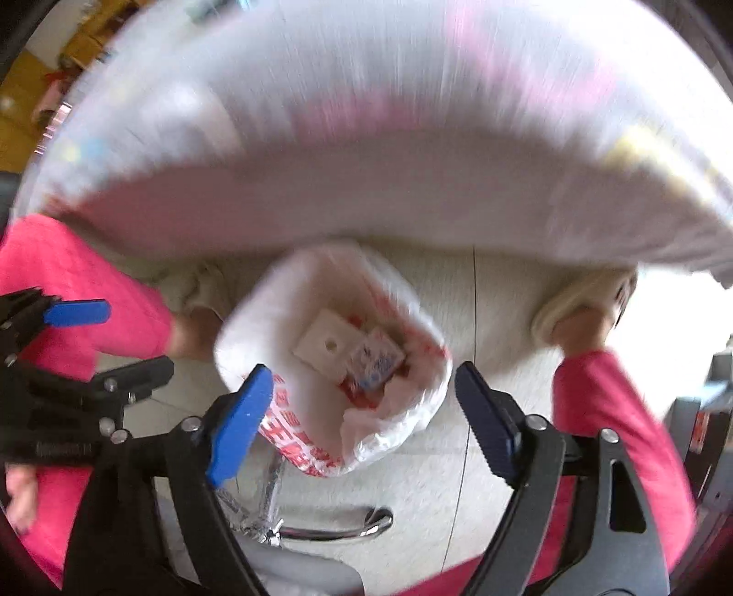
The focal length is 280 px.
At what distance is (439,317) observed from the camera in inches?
19.93

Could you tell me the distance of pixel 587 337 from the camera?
1.174 feet

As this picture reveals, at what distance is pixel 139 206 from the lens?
16.3 centimetres

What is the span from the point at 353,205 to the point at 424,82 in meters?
0.120

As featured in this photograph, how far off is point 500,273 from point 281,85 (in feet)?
1.656

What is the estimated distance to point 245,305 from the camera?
12.23 inches

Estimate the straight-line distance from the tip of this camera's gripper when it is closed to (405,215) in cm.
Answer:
13.8

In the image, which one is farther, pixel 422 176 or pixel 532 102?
pixel 422 176

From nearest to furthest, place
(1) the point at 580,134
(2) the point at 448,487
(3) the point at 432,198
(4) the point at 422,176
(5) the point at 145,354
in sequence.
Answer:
(1) the point at 580,134, (4) the point at 422,176, (3) the point at 432,198, (5) the point at 145,354, (2) the point at 448,487

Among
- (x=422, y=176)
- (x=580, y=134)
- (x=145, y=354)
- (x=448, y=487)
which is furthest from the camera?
(x=448, y=487)

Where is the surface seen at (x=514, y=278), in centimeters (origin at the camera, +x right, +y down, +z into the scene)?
(28.8, -3.2, 49.8)

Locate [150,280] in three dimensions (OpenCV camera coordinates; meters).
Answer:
(-0.596, -0.039, 0.608)

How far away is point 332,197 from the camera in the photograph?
0.189 meters

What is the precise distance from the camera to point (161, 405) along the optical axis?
0.558 meters

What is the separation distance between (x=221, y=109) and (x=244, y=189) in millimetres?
63

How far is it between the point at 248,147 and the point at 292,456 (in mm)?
309

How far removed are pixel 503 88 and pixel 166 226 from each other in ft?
0.925

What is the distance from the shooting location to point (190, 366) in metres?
0.563

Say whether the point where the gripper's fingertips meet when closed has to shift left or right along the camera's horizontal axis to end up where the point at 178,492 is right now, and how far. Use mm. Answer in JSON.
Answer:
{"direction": "left", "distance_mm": 47}

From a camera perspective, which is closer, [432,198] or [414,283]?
[432,198]

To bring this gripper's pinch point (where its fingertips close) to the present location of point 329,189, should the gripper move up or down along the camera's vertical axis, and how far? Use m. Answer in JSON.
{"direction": "up", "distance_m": 0.105}

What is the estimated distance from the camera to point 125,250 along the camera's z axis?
280mm

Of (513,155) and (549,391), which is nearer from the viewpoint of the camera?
(513,155)

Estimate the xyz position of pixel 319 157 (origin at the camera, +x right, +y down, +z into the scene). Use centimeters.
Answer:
(-2.4, -7.1, 13.2)

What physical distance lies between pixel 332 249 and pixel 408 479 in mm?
455

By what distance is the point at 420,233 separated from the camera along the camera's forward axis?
267mm

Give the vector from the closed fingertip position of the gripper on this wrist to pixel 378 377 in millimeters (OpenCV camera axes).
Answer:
(16, 91, 293)
